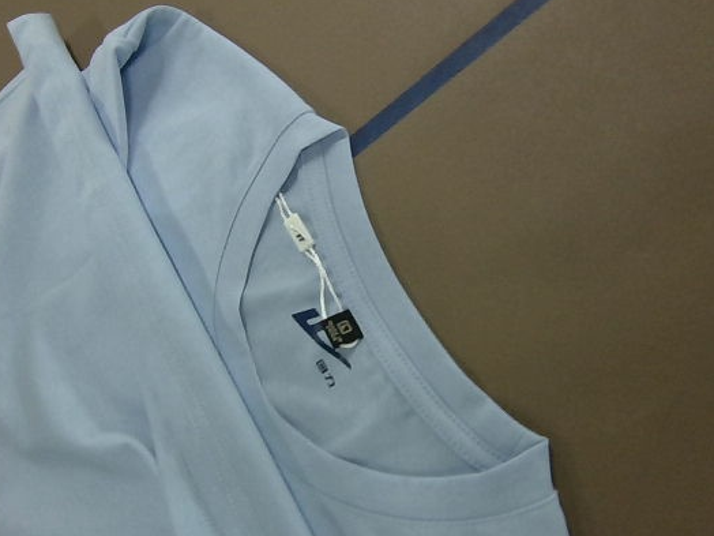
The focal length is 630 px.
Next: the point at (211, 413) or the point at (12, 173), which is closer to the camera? point at (211, 413)
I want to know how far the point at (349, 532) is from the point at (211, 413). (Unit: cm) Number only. 8.4
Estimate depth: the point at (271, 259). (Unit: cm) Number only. 29.5
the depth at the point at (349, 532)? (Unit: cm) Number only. 25.9
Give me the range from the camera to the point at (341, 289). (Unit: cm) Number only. 27.9
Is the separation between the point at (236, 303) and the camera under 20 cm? No.
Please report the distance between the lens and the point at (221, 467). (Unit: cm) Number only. 28.5
